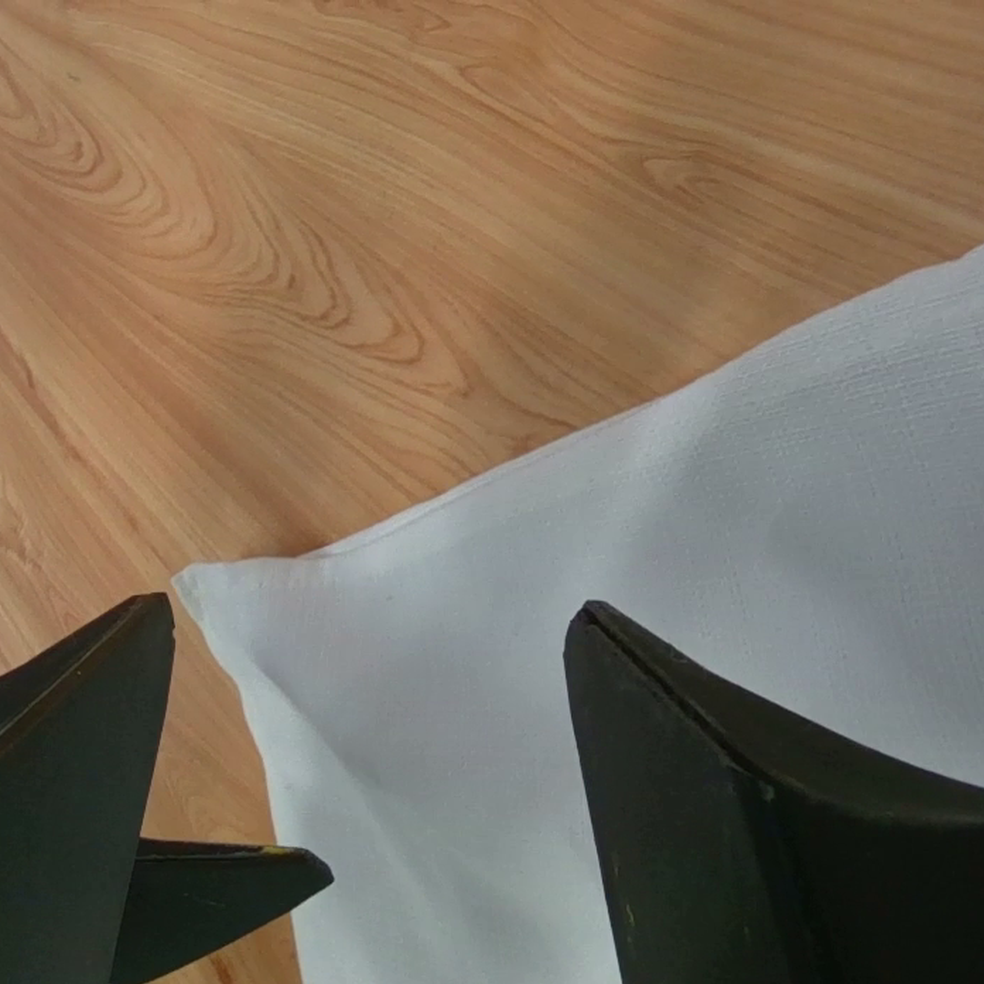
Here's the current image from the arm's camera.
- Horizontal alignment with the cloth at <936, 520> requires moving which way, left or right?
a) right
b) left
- a) right
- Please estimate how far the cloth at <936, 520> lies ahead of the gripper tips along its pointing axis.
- 0.7 cm
